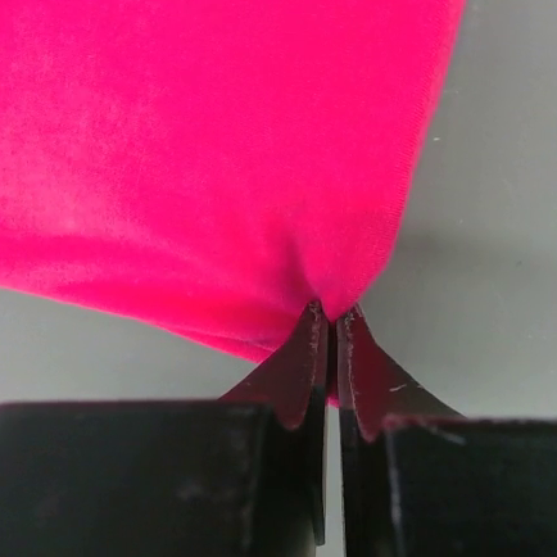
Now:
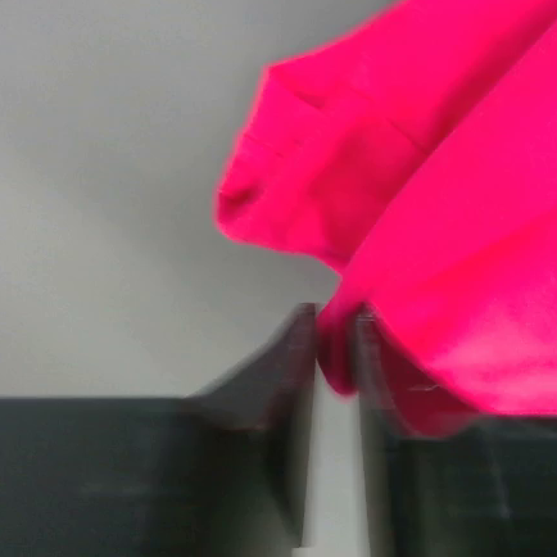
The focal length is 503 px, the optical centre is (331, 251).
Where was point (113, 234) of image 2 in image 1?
out of view
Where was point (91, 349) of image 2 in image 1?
out of view
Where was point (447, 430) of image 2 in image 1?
on the gripper
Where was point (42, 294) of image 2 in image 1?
out of view
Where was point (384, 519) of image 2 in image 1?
on the gripper
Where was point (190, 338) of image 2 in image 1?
out of view
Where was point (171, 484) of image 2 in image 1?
on the gripper
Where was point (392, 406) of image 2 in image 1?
on the gripper
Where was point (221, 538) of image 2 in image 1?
on the gripper
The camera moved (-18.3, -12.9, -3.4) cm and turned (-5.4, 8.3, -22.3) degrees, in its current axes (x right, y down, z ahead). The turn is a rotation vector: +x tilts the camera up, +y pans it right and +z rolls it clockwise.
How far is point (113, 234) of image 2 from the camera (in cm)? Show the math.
Match in image 1: out of view, so can't triangulate
Depth by eye ≈ 20.5 cm
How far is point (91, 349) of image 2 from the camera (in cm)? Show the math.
Match in image 1: out of view, so can't triangulate
Depth by eye ≈ 22.2 cm
